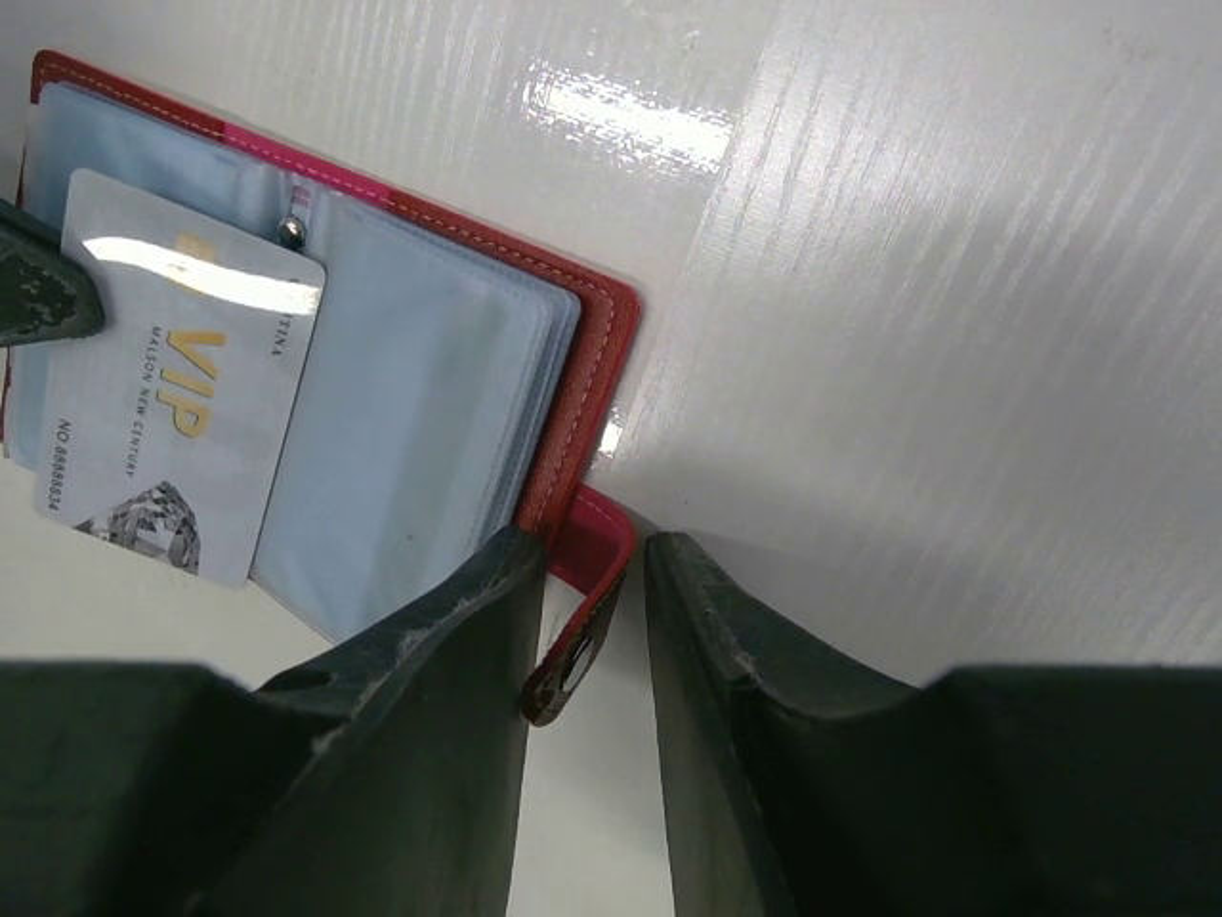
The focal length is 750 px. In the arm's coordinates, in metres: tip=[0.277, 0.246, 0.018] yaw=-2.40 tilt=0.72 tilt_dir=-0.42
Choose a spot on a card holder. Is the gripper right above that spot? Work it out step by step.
Card holder: pixel (96, 123)
Going straight down, the gripper lands at: (597, 543)
Gap right in the picture ≈ -0.118 m
Gap up in the picture ≈ 0.086 m
Picture right, in the arm's axes = (cos(yaw), sin(yaw)) = (cos(-2.40), sin(-2.40)) = (-0.737, -0.675)
Picture up, in the arm's axes = (-sin(yaw), cos(yaw)) = (0.675, -0.737)
Move = gap right × picture right + gap up × picture up = -0.118 × (-0.737, -0.675) + 0.086 × (0.675, -0.737) = (0.145, 0.016) m
Target = tip + move = (0.277, 0.246) + (0.145, 0.016) = (0.422, 0.262) m
Length of the move = √(0.145² + 0.016²) = 0.146 m
Lined up (within 0.02 m)? 0.146 ≥ 0.02, so no
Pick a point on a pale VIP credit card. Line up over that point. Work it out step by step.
Pale VIP credit card: pixel (167, 411)
Going straight down, the gripper lands at: (597, 543)
Gap right in the picture ≈ -0.103 m
Gap up in the picture ≈ 0.022 m
Picture right, in the arm's axes = (cos(yaw), sin(yaw)) = (cos(-2.40), sin(-2.40)) = (-0.737, -0.675)
Picture up, in the arm's axes = (-sin(yaw), cos(yaw)) = (0.675, -0.737)
Move = gap right × picture right + gap up × picture up = -0.103 × (-0.737, -0.675) + 0.022 × (0.675, -0.737) = (0.091, 0.053) m
Target = tip + move = (0.277, 0.246) + (0.091, 0.053) = (0.368, 0.299) m
Length of the move = √(0.091² + 0.053²) = 0.105 m
Lined up to begin with (within 0.02 m)? 0.105 ≥ 0.02, so no
